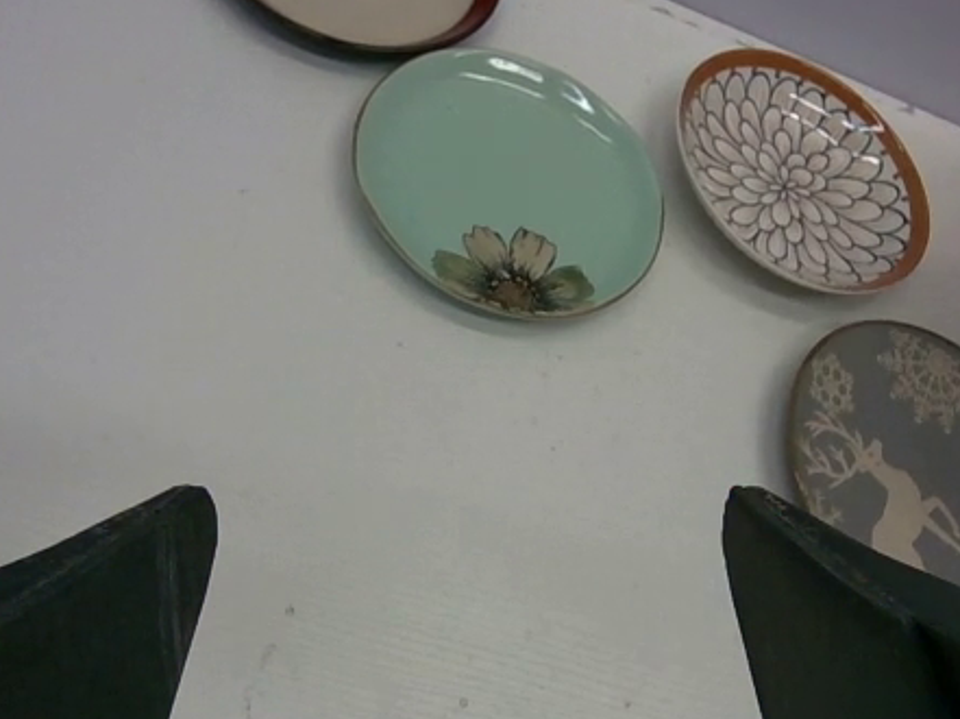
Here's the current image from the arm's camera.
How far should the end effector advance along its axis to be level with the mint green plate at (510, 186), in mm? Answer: ~353 millimetres
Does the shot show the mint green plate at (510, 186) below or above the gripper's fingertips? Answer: above
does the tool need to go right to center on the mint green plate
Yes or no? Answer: yes
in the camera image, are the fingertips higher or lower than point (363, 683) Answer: higher
